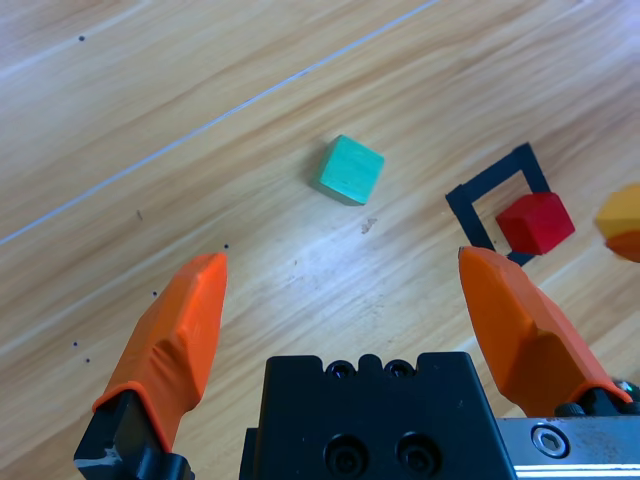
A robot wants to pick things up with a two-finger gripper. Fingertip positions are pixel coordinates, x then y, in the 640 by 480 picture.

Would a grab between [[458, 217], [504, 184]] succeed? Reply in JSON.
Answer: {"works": false, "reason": "misses"}

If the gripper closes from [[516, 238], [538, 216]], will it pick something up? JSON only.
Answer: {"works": false, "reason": "too_narrow"}

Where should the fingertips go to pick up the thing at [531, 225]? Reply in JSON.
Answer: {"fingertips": [[507, 180], [553, 256]]}

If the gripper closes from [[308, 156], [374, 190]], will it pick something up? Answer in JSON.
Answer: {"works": true}

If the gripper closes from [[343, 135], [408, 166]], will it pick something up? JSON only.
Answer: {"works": false, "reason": "finger_hits_object"}

